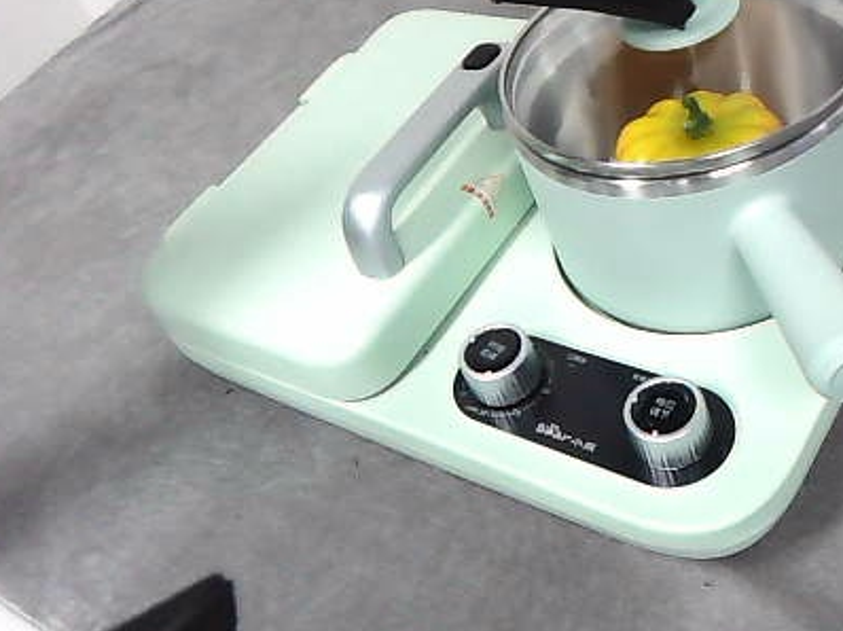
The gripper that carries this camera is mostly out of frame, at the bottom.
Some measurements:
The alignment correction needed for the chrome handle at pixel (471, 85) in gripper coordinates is 4.5 centimetres to the left and 3.5 centimetres up.
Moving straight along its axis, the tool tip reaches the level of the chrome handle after 37.2 centimetres.
